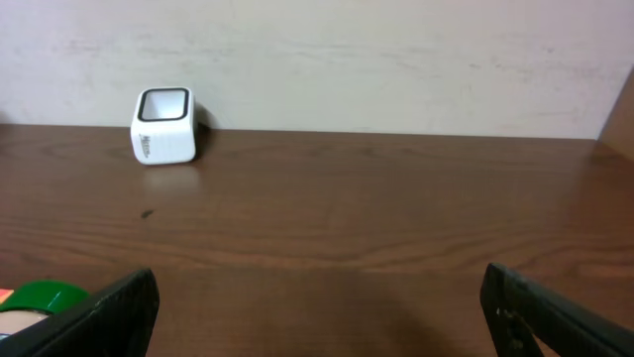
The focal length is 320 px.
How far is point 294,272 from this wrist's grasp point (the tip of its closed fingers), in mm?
229

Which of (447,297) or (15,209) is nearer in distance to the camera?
(447,297)

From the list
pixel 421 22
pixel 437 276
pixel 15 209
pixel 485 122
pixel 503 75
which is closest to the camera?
pixel 437 276

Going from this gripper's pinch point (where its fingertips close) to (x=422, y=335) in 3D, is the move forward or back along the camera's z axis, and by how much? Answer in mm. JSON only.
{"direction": "forward", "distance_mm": 165}

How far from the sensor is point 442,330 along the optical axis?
0.866 ft

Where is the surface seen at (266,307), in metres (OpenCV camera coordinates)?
(-0.041, 0.114, 0.279)

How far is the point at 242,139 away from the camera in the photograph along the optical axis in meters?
0.579

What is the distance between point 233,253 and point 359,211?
6.25 inches

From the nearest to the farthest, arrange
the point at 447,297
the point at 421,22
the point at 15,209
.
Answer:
the point at 447,297 → the point at 15,209 → the point at 421,22

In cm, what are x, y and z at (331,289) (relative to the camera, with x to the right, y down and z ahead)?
(1.6, 10.4, 29.8)

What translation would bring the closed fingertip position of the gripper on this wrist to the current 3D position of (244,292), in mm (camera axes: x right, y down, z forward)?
(-64, 70, 199)

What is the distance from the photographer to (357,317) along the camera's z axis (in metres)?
0.273

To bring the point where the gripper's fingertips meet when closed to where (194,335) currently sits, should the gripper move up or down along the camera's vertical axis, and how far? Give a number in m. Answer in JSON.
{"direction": "down", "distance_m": 0.093}

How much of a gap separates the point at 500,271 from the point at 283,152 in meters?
0.469

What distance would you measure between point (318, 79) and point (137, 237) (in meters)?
0.381

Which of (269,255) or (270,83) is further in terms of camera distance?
(270,83)

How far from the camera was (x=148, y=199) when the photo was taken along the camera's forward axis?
415 mm

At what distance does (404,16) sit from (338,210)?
341 mm

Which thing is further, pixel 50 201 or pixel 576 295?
pixel 50 201

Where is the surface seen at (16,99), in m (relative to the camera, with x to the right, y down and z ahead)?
(-0.554, -0.144, 0.593)

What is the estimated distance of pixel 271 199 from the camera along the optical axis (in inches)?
16.55

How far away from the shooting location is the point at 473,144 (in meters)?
0.582

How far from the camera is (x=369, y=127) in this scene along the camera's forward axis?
2.016 feet

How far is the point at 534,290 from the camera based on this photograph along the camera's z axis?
0.073 metres

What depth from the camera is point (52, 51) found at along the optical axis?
54.9cm

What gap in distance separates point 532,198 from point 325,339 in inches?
13.90

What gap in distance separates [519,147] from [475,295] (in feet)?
1.286
